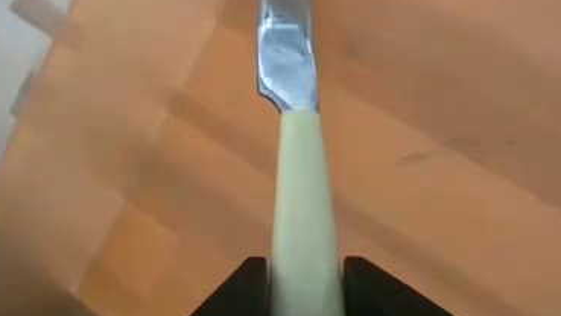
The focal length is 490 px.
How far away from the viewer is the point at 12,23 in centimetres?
23.8

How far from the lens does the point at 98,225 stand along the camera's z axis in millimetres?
216

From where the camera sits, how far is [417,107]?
0.593 feet

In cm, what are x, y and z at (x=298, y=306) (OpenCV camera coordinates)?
(0.4, 3.0, 9.8)

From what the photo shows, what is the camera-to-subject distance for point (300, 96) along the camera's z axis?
12.8 cm

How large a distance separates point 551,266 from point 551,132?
0.146 feet

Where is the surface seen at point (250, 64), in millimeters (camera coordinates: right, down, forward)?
(-12, -37, 201)

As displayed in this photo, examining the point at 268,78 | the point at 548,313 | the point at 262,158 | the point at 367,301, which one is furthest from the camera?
the point at 262,158

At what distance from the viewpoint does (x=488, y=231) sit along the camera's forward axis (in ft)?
0.562

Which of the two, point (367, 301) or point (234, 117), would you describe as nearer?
point (367, 301)

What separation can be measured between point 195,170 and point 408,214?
0.087m

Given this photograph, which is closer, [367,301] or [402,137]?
[367,301]

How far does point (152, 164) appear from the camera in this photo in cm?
21.2

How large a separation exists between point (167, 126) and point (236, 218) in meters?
0.050

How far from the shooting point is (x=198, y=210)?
0.204 meters

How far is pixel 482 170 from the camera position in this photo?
17.3cm

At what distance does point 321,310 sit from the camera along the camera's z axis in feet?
0.320

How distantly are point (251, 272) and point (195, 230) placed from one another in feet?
0.376

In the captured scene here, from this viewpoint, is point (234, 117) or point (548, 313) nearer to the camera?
point (548, 313)

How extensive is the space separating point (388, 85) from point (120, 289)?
143 millimetres

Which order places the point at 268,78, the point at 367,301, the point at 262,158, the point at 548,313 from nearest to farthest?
the point at 367,301 < the point at 268,78 < the point at 548,313 < the point at 262,158

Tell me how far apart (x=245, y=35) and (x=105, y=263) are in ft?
0.386

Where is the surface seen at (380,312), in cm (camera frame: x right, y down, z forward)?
(1.6, 2.5, 7.7)
